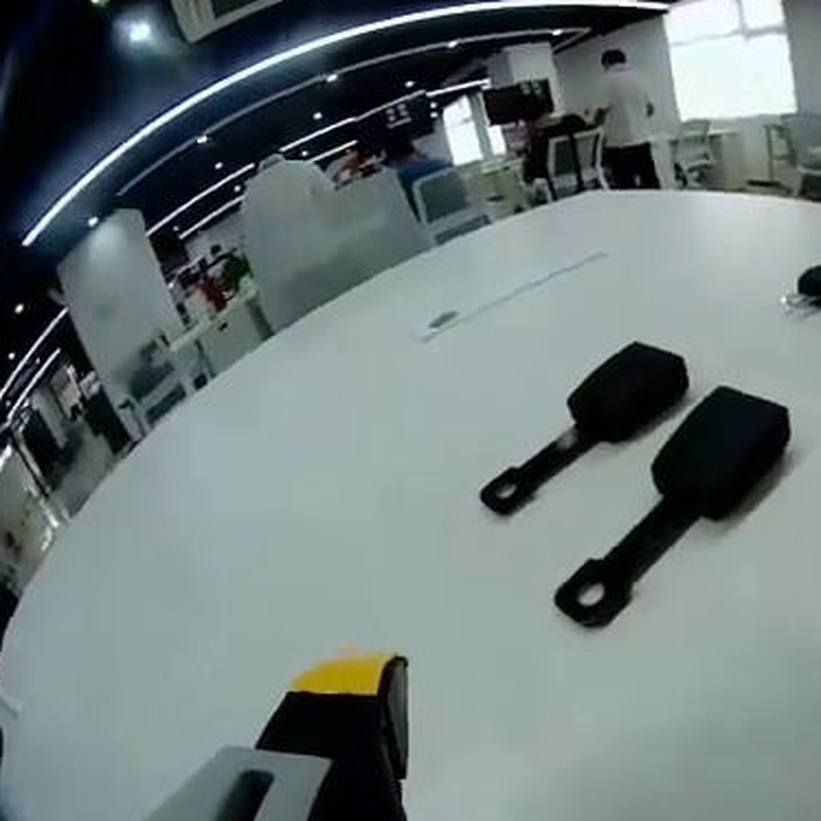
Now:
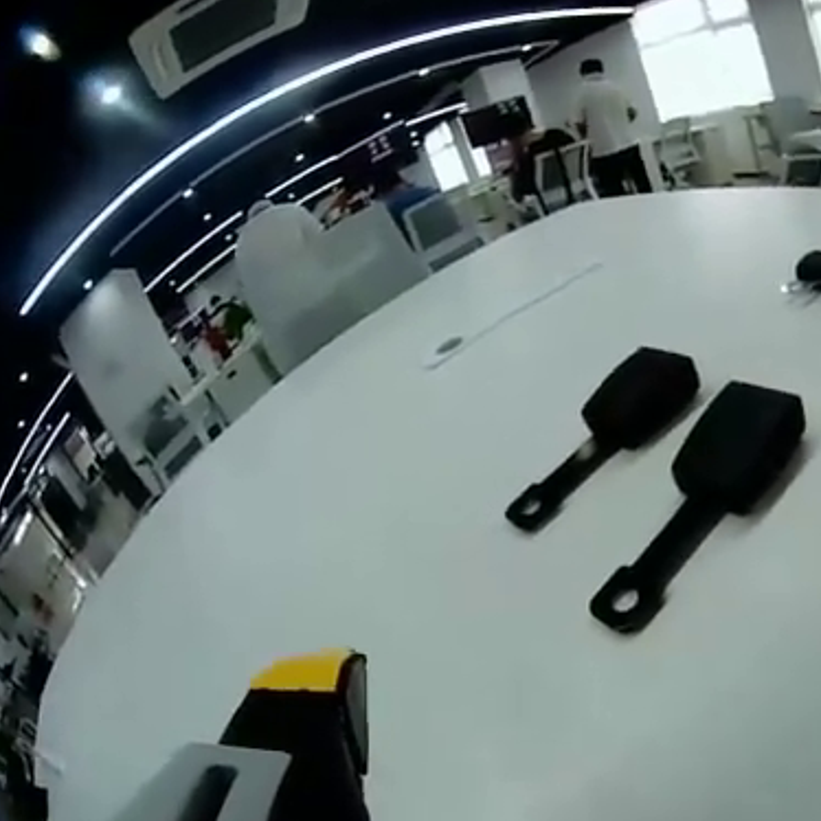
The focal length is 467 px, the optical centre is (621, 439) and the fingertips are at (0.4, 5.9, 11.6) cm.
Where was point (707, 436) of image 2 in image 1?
[690, 439]
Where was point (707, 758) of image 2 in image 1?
[667, 756]
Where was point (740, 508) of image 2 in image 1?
[716, 513]
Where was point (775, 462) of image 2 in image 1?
[756, 470]
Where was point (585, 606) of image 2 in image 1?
[549, 597]
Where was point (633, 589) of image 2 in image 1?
[599, 583]
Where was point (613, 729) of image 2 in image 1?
[573, 722]
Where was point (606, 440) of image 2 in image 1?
[589, 431]
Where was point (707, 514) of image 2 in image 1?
[682, 516]
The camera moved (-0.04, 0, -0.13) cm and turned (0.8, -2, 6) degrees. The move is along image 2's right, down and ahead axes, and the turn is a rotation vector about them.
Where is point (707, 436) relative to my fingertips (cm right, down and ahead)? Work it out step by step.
Match in image 1: (690, 439)
Lens distortion: small
Without the rotation = (690, 439) rotated by (-0.8, 2, -6) degrees = (707, 437)
Shift in y = 437 - 436 = 1 px, too small to triangulate
Depth ~ 24.0 cm
Right of the camera = (x - centre x) * depth / focal length = (707 - 621) * 24.0 / 467 = 4.4 cm
Down from the camera = (y - centre y) * depth / focal length = (436 - 439) * 24.0 / 467 = -0.2 cm
Offset = (right, down, depth) - fingertips = (4.4, -0.2, 24.0) - (0.4, 5.9, 11.6) = (4.0, -6.1, 12.4) cm
Would the fingertips close on that exact spot? no
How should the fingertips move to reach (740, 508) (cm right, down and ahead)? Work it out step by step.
Match in image 1: (716, 513)
Lens distortion: small
Without the rotation = (716, 513) rotated by (-0.8, 2, -6) degrees = (741, 509)
Shift in x = 741 - 740 = 1 px, too small to triangulate
Depth ~ 22.3 cm
Right of the camera ~ 5.9 cm
Down from the camera ~ 3.4 cm
Offset = (right, down, depth) - fingertips = (5.9, 3.4, 22.3) - (0.4, 5.9, 11.6) = (5.5, -2.5, 10.7) cm
Would the fingertips close on that exact spot? no
